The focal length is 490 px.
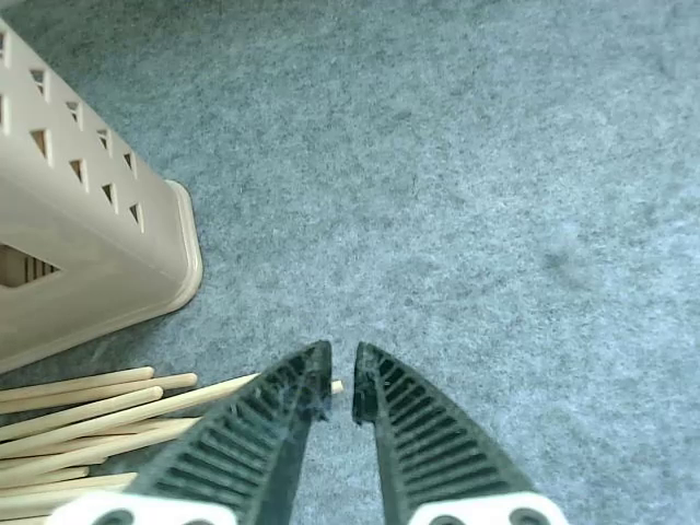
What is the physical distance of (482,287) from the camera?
205mm

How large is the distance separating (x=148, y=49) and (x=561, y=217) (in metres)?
0.259

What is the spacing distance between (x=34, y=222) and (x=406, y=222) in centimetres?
14.1

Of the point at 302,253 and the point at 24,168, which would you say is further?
the point at 302,253

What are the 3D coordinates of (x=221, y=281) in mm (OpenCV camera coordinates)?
(-66, 9, 231)

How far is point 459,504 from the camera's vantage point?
0.242ft

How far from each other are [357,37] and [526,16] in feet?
0.293

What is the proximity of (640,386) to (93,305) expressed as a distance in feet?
0.708

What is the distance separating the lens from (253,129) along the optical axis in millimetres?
262

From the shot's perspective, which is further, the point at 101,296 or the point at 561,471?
the point at 101,296

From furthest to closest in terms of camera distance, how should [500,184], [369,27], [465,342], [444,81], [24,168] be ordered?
[369,27]
[444,81]
[500,184]
[465,342]
[24,168]

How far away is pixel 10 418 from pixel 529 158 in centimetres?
26.7

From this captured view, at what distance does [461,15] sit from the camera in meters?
0.264

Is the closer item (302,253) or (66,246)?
(66,246)

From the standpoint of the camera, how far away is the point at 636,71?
23.1 centimetres

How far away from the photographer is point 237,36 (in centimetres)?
29.1

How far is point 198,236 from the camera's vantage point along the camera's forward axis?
24.3cm

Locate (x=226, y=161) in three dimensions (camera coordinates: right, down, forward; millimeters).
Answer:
(-71, -53, 258)

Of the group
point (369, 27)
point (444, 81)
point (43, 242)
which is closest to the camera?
point (43, 242)

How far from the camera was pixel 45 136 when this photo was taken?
0.155 meters

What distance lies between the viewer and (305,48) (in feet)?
0.908

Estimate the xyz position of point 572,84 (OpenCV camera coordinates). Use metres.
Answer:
(0.099, -0.084, 0.234)

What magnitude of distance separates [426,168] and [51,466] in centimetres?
20.7
